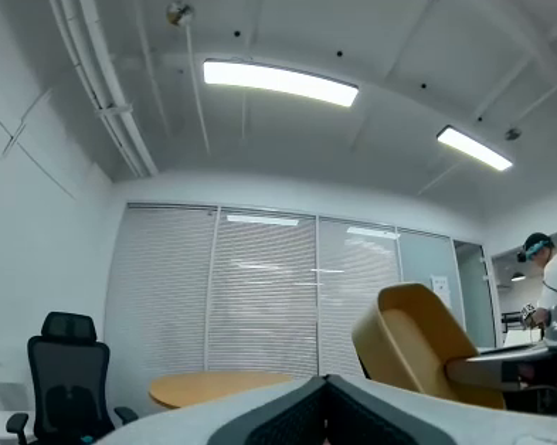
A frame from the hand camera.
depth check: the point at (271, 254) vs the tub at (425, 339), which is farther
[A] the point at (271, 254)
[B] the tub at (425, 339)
[A]

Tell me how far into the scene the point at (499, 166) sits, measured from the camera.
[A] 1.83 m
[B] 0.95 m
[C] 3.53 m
[A]

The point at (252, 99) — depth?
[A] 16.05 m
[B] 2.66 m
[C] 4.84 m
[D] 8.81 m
[B]

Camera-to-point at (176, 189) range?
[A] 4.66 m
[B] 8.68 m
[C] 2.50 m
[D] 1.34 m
[C]

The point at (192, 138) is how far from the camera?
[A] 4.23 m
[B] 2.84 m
[B]

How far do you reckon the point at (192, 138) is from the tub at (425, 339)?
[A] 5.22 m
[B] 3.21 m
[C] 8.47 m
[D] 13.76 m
[B]

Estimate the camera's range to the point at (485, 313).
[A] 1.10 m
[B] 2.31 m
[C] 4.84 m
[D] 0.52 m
[B]

